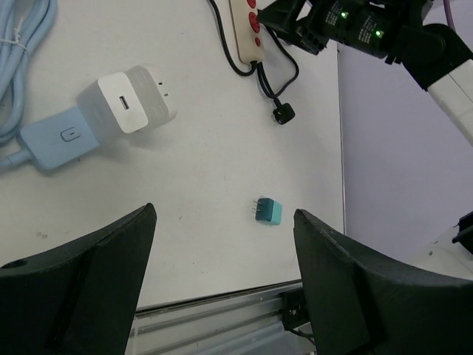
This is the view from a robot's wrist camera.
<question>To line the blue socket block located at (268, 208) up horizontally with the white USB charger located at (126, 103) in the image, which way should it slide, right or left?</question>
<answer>left</answer>
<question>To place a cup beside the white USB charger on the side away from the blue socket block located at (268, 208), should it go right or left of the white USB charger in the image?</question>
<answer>left</answer>
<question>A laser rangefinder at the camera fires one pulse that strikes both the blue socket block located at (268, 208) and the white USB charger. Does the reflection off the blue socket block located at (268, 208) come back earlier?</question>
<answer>no</answer>
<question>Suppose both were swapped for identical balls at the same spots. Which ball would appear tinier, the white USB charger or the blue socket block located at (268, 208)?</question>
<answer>the blue socket block</answer>
